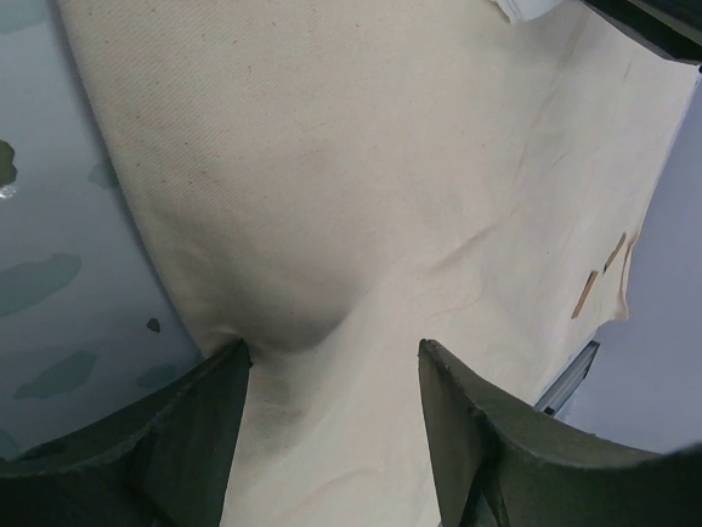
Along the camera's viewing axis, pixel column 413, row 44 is 15 cm out.
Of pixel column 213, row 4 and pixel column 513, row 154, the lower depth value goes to pixel column 213, row 4.
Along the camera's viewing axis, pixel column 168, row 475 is 8 cm out.
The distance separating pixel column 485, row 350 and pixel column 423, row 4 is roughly 24 cm.
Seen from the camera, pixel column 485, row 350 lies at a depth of 33 cm.
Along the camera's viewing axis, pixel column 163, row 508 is 8 cm out.
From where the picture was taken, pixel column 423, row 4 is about 15 cm away.
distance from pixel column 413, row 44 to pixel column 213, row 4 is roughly 7 cm
